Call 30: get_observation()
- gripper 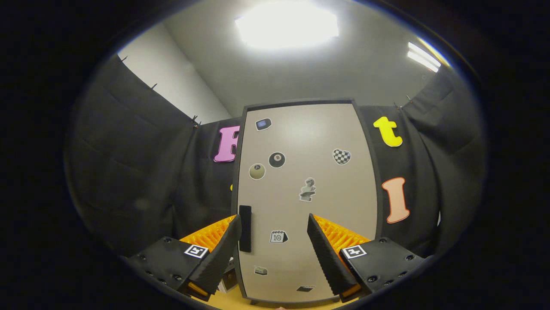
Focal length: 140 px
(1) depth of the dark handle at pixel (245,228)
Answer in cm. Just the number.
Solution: 29.9
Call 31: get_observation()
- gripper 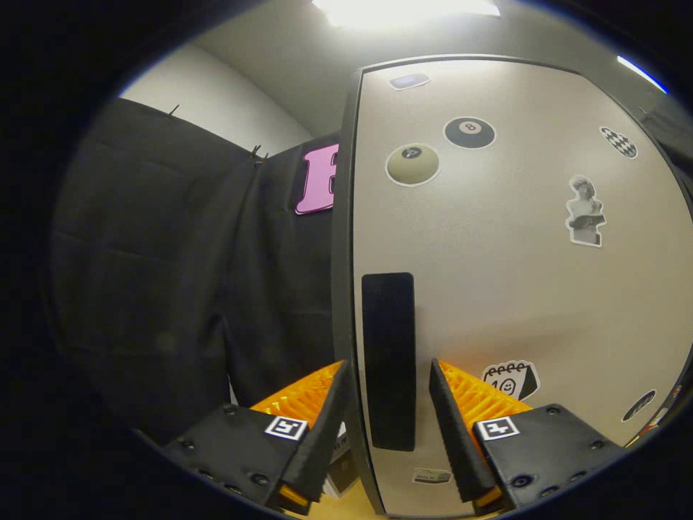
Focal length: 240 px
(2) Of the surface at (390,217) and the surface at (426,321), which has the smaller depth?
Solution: surface at (426,321)
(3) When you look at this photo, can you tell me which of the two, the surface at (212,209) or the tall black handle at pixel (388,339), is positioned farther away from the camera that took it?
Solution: surface at (212,209)
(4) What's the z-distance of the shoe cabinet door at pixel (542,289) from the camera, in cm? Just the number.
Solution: 11.3
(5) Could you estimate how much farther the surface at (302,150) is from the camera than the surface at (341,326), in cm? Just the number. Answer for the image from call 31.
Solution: 71.6
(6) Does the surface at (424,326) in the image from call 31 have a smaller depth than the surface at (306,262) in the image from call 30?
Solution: Yes
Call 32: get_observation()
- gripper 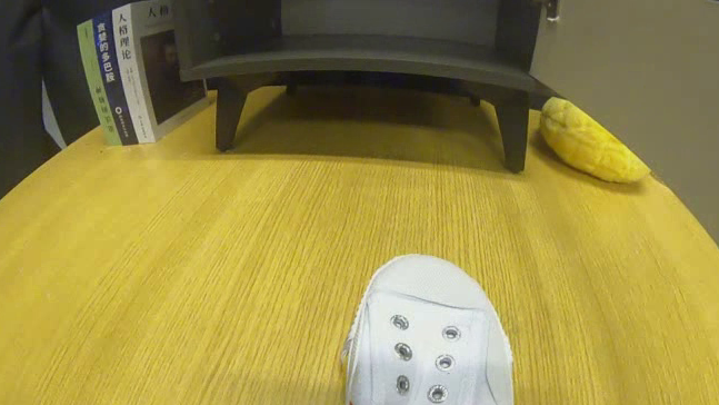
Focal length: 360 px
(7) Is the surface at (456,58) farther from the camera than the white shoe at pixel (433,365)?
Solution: Yes
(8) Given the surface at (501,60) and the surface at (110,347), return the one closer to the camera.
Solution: surface at (110,347)
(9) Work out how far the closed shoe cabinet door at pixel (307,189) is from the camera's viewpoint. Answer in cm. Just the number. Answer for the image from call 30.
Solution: 31.7
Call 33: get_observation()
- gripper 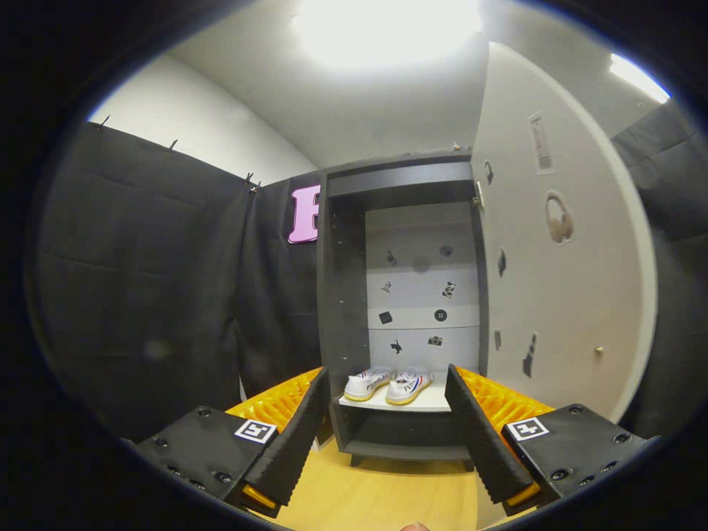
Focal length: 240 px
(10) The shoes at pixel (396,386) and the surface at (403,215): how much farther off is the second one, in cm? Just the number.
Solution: 31.7
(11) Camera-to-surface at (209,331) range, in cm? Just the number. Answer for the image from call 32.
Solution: 19.8
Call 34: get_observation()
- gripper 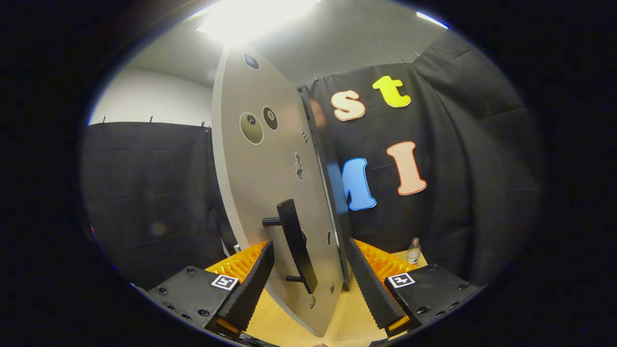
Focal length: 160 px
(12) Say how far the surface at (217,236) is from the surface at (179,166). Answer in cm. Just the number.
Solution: 70.5
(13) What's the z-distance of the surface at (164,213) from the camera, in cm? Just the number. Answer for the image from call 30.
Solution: 61.2
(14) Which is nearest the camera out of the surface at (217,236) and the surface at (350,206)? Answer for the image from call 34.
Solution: surface at (350,206)
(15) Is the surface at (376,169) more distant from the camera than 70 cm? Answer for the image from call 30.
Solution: No
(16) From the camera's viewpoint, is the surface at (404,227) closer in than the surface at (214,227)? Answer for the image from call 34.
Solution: Yes
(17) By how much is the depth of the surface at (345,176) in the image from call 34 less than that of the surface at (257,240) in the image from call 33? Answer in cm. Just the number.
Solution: 37.3
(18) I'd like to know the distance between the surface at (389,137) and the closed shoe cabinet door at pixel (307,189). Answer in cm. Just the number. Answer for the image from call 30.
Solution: 70.7
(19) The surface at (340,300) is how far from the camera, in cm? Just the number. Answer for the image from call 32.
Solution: 21.9
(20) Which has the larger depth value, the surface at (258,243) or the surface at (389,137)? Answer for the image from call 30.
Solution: surface at (389,137)
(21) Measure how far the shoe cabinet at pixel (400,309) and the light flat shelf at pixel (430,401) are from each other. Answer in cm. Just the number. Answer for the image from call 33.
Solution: 33.6
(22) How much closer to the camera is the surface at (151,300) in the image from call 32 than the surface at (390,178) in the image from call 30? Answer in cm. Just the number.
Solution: 33.7
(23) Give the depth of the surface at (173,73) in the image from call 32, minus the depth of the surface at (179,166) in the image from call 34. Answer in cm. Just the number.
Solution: -45.2
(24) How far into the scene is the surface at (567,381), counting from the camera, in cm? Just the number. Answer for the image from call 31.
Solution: 8.6
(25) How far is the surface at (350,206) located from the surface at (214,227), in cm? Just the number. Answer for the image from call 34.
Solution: 103.3
